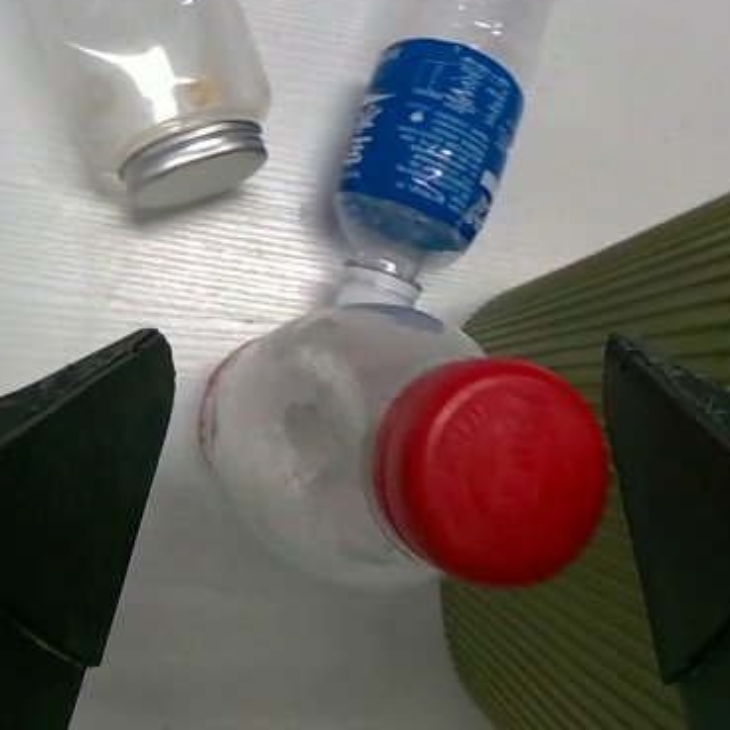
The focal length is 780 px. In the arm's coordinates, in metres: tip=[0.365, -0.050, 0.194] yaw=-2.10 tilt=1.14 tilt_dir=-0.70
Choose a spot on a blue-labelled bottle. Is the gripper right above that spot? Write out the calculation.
Blue-labelled bottle: pixel (442, 105)
Going straight down, the gripper lands at: (246, 394)
Error right in the image ≈ 0.058 m
Error up in the image ≈ 0.106 m
Image right, in the arm's axes = (cos(yaw), sin(yaw)) = (cos(-2.10), sin(-2.10)) = (-0.505, -0.863)
Image up, in the arm's axes = (-sin(yaw), cos(yaw)) = (0.863, -0.505)
Move = error right × image right + error up × image up = 0.058 × (-0.505, -0.863) + 0.106 × (0.863, -0.505) = (0.062, -0.104) m
Target = tip + move = (0.365, -0.050) + (0.062, -0.104) = (0.427, -0.154) m
Distance to move = √(0.062² + (-0.104)²) = 0.121 m
Lined up (within 0.02 m)? 0.121 ≥ 0.02, so no
